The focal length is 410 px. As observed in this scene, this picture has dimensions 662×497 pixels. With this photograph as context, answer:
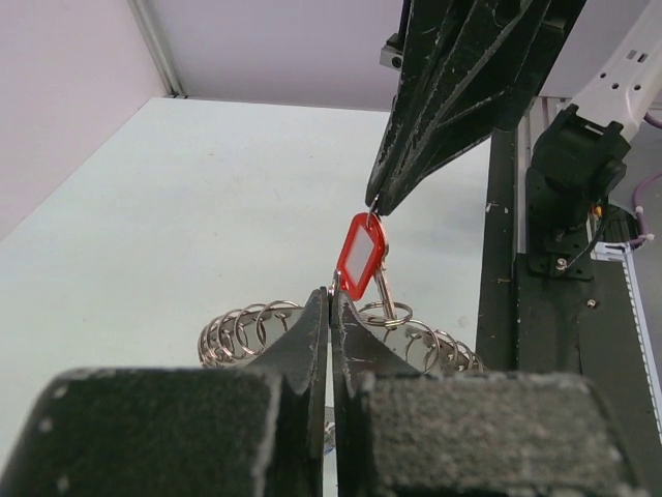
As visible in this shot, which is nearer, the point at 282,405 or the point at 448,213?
the point at 282,405

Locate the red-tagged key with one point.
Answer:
[362,254]

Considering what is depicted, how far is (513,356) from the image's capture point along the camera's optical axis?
42.2 centimetres

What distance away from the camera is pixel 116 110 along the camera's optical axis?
0.79 metres

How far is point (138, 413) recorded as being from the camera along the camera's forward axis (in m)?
0.03

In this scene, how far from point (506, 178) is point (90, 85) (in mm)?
736

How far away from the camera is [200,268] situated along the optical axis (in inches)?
21.25

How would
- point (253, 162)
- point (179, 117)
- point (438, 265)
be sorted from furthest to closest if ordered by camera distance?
1. point (179, 117)
2. point (253, 162)
3. point (438, 265)

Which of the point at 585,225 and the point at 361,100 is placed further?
the point at 361,100

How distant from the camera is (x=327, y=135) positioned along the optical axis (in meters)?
0.72

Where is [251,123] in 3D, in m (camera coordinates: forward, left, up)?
(0.764, 0.157, 0.243)

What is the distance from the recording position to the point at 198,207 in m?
0.62

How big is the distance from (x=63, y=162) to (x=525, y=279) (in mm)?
756

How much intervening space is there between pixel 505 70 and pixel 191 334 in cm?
42.2

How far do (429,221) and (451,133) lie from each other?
0.38 metres

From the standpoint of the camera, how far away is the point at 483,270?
19.75 inches

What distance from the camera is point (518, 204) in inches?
21.81

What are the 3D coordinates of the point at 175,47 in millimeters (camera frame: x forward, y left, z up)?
(861, 342, 440)
